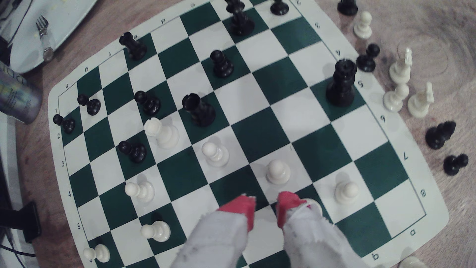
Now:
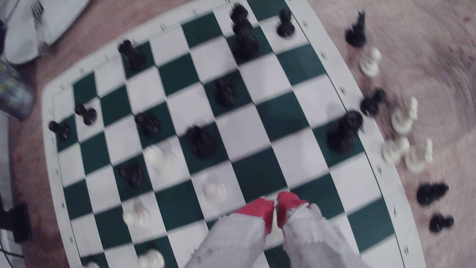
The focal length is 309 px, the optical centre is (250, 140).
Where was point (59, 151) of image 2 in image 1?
[64, 144]
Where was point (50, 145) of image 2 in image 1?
[56, 140]
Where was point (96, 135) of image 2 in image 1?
[99, 122]
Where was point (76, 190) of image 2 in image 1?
[82, 176]
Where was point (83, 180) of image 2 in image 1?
[88, 165]
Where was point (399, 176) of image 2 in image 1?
[404, 121]
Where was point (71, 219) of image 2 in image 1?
[78, 206]
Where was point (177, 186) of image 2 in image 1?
[179, 155]
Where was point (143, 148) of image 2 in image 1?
[144, 124]
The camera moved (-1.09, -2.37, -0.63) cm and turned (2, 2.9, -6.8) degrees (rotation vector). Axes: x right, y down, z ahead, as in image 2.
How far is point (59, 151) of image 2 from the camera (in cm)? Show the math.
In image 1: (64, 144)
Lens distortion: too large to triangulate
Estimated depth ≈ 26.6 cm
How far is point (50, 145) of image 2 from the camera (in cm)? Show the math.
In image 1: (56, 140)
Lens distortion: too large to triangulate
Estimated depth ≈ 26.9 cm
